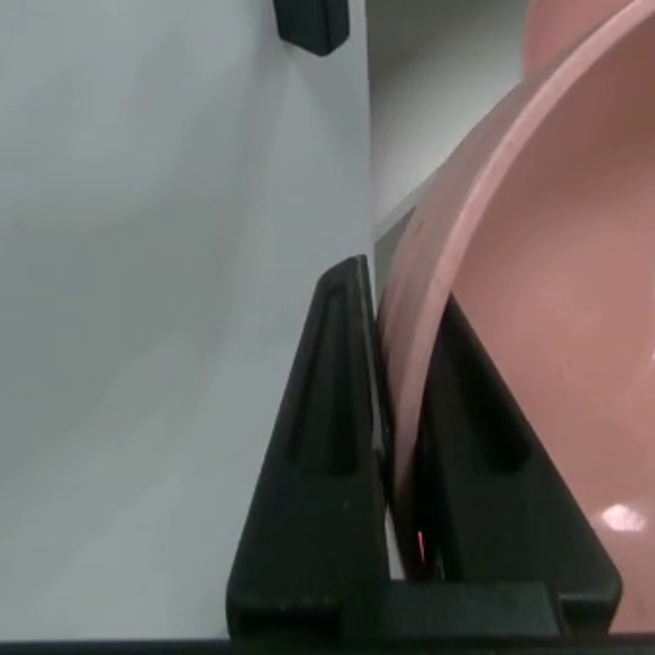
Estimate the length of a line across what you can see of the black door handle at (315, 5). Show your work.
Actual span ≈ 2.3 cm
Opposite edges: (275, 5), (348, 5)
Span in pixels = 348 − 275 = 73 px
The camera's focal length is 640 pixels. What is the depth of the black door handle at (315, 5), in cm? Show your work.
Distance from the camera = focal length × actual span ÷ span in pixels = 640 × 2.3 ÷ 73 = 20.2 cm
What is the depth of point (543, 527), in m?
0.07
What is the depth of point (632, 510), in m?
0.15
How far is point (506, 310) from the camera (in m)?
0.14
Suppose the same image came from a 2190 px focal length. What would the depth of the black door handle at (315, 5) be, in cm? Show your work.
Distance from the camera = focal length × actual span ÷ span in pixels = 2190 × 2.3 ÷ 73 = 69.0 cm
